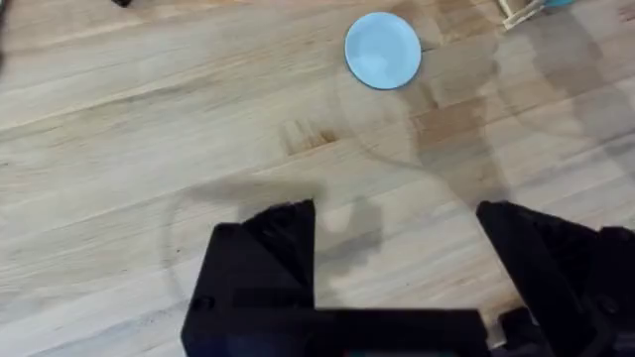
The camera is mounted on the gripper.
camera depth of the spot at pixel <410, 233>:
52.1 cm
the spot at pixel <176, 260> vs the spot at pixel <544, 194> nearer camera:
the spot at pixel <176, 260>
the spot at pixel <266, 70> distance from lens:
50.7 cm
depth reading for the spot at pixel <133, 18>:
48.5 cm
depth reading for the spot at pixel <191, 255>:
47.4 cm
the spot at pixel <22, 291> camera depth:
44.1 cm
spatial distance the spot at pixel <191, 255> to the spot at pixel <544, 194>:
52.8 cm
